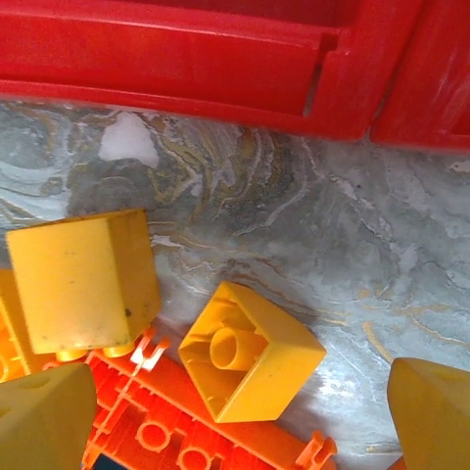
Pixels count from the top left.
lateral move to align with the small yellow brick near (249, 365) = Right 2 millimetres.
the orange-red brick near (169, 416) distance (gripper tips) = 48 millimetres.
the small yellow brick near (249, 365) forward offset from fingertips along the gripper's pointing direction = 19 millimetres.
